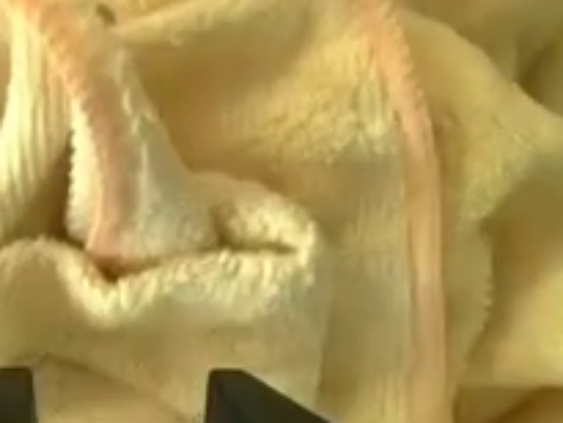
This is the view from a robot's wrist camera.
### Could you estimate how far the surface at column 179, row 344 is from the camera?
148 mm.

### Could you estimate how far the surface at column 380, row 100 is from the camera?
162 mm.

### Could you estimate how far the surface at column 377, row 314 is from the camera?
163 mm.

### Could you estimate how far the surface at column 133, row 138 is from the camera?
140 mm.

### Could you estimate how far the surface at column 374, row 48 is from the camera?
164 mm.

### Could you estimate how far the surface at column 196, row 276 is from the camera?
145 mm.

